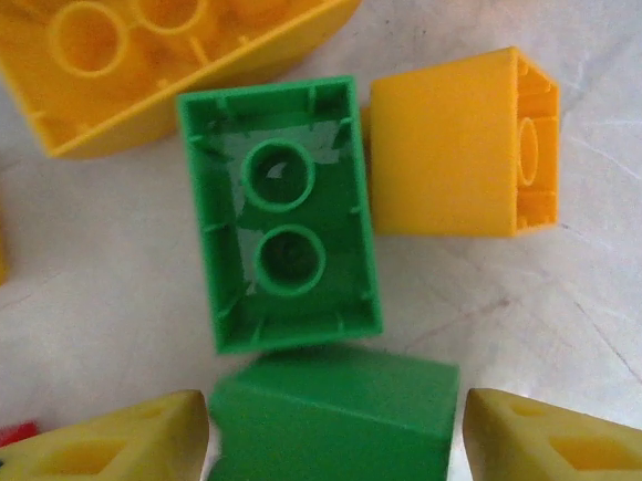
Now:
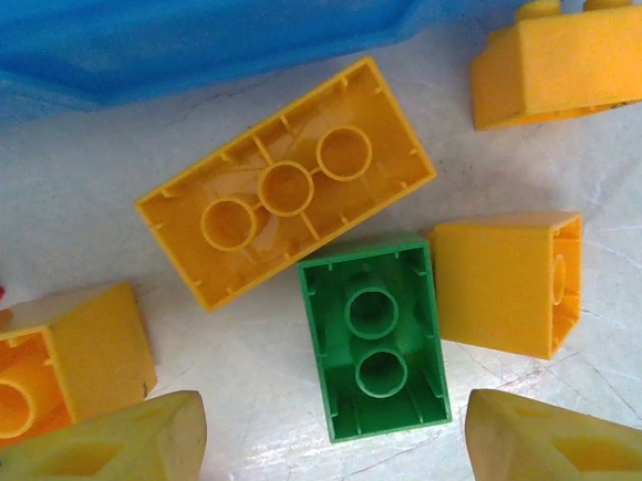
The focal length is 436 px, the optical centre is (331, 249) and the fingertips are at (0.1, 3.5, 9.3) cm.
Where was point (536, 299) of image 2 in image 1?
[495, 152]
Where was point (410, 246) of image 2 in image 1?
[329, 81]
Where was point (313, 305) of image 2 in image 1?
[199, 157]
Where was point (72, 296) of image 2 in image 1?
out of view
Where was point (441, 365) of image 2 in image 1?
[369, 250]
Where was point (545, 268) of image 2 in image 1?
[506, 107]
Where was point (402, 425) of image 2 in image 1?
[315, 332]
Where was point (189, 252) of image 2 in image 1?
[31, 73]
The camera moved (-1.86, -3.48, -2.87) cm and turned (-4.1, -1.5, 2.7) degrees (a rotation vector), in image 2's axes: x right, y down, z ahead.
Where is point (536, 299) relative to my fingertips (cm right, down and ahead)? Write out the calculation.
In image 1: (495, 152)
Lens distortion: small
Without the rotation = (495, 152) rotated by (4.1, 1.5, -2.7) degrees = (506, 109)
Shift in y = 109 - 299 = -190 px
Pixels from centre = 109 - 249 = -140 px
Depth = (focal length * move down - pixels from centre * move ahead) / shift = (436 * (-3.48) - (-140) * (-2.87)) / (-190) = (-1517.28 - 401.8) / (-190) = -1919.08 / (-190) = 10.1 cm
Right of the camera = (x - centre x) * depth / focal length = (536 - 331) * 10.1 / 436 = 4.7 cm
Down from the camera = (y - centre y) * depth / focal length = (299 - 249) * 10.1 / 436 = 1.2 cm
From the fingertips = (right, down, depth) - fingertips = (4.7, 1.2, 10.1) - (0.1, 3.5, 9.3) = (4.6, -2.3, 0.8) cm
Would the fingertips close on that exact spot? no
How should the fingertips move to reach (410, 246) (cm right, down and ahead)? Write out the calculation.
In image 1: (329, 81)
Lens distortion: small
Without the rotation = (329, 81) rotated by (4.1, 1.5, -2.7) degrees = (332, 44)
Shift in y = 44 - 246 = -202 px
Pixels from centre = 44 - 249 = -205 px
Depth = (focal length * move down - pixels from centre * move ahead) / shift = (436 * (-3.48) - (-205) * (-2.87)) / (-202) = (-1517.28 - 588.35) / (-202) = -2105.63 / (-202) = 10.4 cm
Right of the camera = (x - centre x) * depth / focal length = (410 - 331) * 10.4 / 436 = 1.9 cm
Down from the camera = (y - centre y) * depth / focal length = (246 - 249) * 10.4 / 436 = -0.1 cm
From the fingertips = (right, down, depth) - fingertips = (1.9, -0.1, 10.4) - (0.1, 3.5, 9.3) = (1.8, -3.6, 1.1) cm
Would the fingertips close on that exact spot? no
